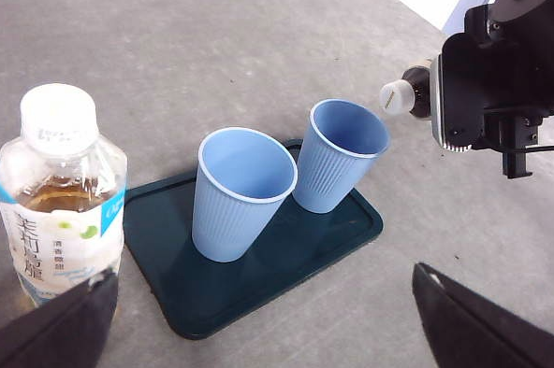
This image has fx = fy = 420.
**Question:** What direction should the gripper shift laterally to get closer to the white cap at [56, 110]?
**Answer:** left

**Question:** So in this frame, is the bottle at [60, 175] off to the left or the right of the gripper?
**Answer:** left

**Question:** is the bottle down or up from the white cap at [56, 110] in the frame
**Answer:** down

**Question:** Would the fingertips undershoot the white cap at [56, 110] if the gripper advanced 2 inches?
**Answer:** yes

